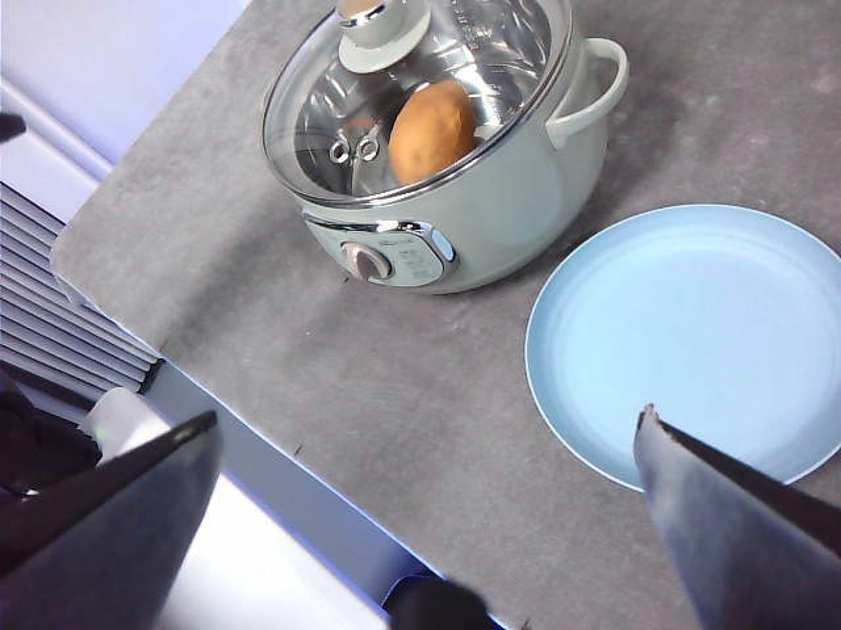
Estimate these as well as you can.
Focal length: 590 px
Taken left-right from the claw, the pale green steamer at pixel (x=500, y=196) is located 0.05 m right.
Compared with the fingertips, the light blue plate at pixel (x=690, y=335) sits off to the side by 0.17 m right.
From where the picture was taken, the light blue plate is about 0.39 m away.
The pale green steamer lies ahead of the gripper tips, along the gripper axis, by 0.27 m.
From the current fingertip position, the orange-brown potato is reached by moving 0.00 m right, 0.04 m up and 0.34 m forward.
